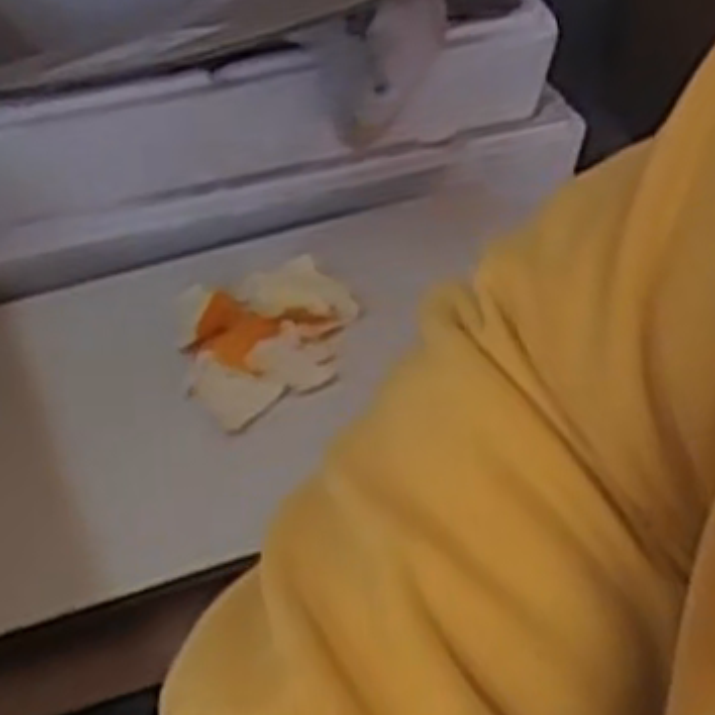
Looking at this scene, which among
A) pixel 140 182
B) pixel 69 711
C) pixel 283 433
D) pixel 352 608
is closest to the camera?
pixel 352 608

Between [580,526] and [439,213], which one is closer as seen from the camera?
[580,526]

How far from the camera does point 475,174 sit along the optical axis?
92.5 cm

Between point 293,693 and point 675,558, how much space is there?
0.305 ft

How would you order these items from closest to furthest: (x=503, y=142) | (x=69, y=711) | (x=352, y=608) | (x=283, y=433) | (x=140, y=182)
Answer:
(x=352, y=608), (x=69, y=711), (x=283, y=433), (x=140, y=182), (x=503, y=142)

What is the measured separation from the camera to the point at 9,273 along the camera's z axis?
0.816 meters

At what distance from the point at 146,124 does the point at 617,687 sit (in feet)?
1.886

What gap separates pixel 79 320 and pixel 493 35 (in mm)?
339

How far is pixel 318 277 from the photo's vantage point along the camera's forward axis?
2.623ft

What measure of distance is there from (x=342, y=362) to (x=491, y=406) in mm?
453

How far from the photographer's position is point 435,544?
1.041ft

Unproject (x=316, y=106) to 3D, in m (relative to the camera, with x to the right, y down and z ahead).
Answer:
(-0.027, -0.166, 0.867)

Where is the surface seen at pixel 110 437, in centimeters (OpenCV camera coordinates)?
(-14.0, 4.5, 75.4)

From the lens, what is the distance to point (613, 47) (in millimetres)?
1383

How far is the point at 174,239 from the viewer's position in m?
0.858

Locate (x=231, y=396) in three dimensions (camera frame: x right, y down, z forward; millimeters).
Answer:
(-72, 22, 756)

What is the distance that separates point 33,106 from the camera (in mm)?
771

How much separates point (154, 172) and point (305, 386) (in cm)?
18.6

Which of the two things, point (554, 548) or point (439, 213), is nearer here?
point (554, 548)

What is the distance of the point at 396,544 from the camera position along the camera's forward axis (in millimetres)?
318

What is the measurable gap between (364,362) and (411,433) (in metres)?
0.453

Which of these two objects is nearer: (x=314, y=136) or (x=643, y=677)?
(x=643, y=677)

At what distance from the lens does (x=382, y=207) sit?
89.8 centimetres
